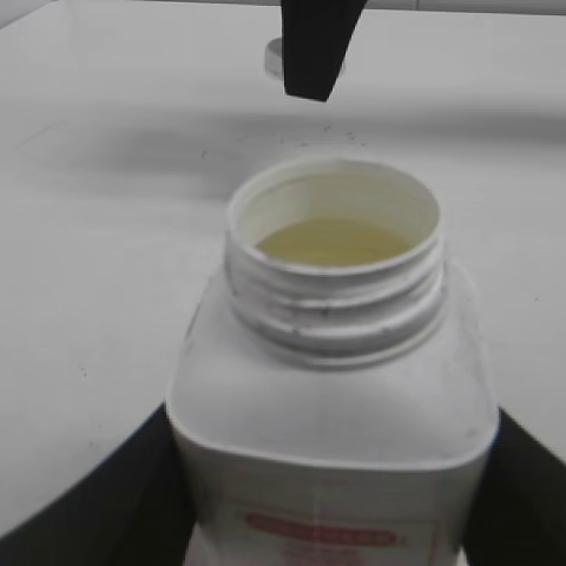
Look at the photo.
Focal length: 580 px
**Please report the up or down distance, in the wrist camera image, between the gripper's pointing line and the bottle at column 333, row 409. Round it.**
up: 2cm

